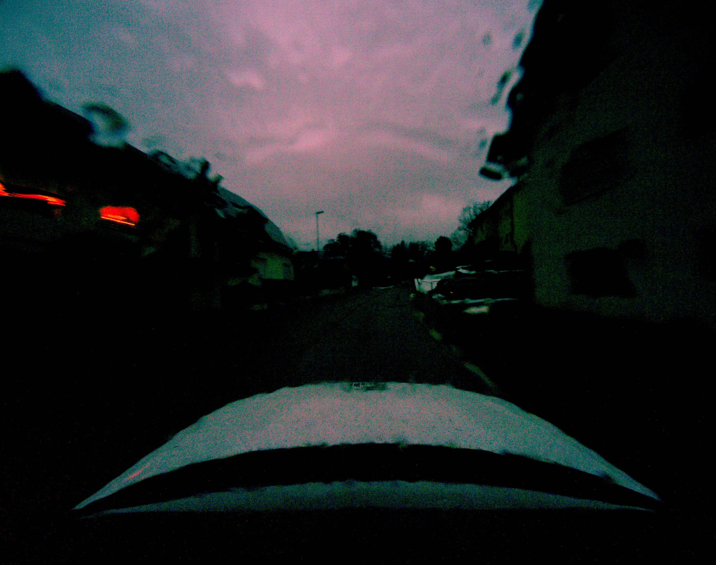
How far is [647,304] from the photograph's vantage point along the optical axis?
5600 millimetres

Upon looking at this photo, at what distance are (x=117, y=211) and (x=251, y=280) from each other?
7240 millimetres

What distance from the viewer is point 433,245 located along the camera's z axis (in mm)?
52571

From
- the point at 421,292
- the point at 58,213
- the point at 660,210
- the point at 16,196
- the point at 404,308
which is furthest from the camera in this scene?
the point at 421,292

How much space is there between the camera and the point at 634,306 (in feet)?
19.3

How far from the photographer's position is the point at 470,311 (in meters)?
11.4

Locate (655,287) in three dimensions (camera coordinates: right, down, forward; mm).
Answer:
(5933, 142, 5428)

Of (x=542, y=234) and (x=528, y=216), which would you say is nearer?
(x=542, y=234)

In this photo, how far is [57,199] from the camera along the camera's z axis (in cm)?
775

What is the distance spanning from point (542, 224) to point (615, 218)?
2.57 metres

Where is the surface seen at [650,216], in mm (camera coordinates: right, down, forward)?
(5850, -1303, 5449)

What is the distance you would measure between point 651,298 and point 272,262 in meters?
21.1

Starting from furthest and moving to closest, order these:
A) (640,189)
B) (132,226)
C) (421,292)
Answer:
(421,292), (132,226), (640,189)

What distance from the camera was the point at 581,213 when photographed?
716cm

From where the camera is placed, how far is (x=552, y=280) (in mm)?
8376

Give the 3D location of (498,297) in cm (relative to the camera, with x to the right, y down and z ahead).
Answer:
(822, 99, 1628)

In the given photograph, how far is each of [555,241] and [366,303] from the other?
11.3 metres

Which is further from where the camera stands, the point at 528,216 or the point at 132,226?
the point at 132,226

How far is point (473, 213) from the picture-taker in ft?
29.7

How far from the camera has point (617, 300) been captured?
6.27 meters

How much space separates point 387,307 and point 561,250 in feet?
28.1

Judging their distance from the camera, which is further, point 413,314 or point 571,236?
point 413,314

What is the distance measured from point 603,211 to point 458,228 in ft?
12.5
